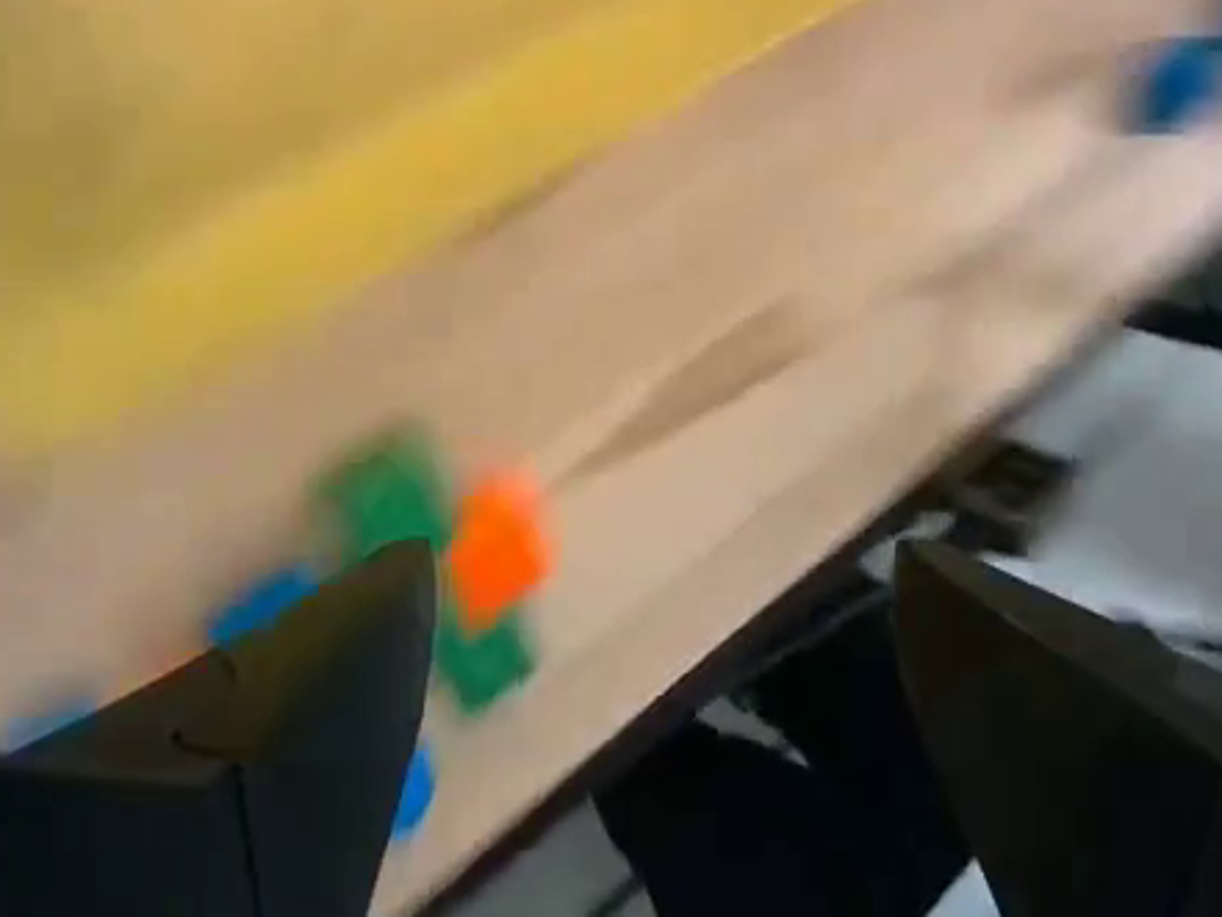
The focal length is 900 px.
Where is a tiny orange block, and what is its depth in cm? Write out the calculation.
Location: (502, 552)
Edges: (481, 482), (511, 609)
Size in the image = √((511 − 481)² + (609 − 482)²) = 130 px
True size ≈ 4.2 cm
Distance from the camera = focal length × true size / size in the image = 900 × 4.2 / 130 = 29.1 cm
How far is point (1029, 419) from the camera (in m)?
0.446
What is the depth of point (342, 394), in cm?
25.5
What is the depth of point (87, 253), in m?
0.205
